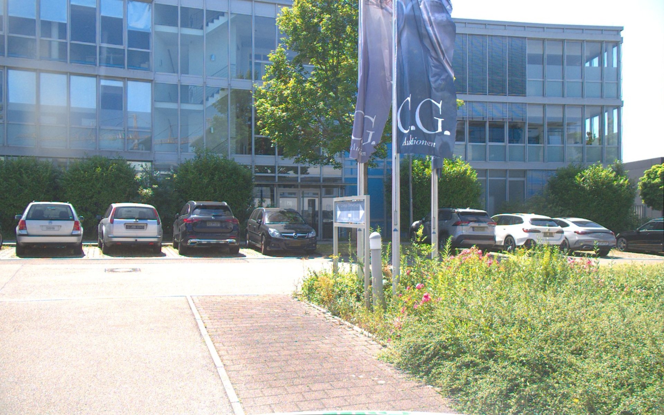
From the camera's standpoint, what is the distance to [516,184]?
105 ft

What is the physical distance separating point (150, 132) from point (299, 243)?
12201mm

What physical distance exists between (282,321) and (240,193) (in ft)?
54.8

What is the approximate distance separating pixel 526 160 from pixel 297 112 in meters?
17.2

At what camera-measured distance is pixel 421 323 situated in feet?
18.0

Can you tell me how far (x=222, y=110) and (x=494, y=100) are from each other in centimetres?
1509

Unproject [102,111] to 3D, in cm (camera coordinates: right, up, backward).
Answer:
(-1076, 405, -2563)

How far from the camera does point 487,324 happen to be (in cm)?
470

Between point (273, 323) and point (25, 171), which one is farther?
point (25, 171)

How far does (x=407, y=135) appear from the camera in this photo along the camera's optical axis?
27.1 feet

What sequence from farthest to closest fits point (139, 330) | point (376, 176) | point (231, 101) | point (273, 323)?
point (376, 176) > point (231, 101) > point (273, 323) > point (139, 330)

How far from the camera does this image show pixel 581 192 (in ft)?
92.4

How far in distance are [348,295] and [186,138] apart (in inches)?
950

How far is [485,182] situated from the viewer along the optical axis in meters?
31.8

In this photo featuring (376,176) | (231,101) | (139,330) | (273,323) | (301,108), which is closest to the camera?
(139,330)

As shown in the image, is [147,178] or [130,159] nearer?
[147,178]

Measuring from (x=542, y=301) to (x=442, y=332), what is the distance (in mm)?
1035

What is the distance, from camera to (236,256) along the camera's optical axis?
17.3 metres

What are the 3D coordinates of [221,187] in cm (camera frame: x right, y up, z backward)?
(-484, 65, -2321)

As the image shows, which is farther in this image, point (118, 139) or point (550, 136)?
point (550, 136)

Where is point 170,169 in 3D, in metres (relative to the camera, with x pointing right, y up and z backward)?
(-8.01, 1.56, -26.73)

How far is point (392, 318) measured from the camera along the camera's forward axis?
690cm

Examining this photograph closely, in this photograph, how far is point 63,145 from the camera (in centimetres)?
2487
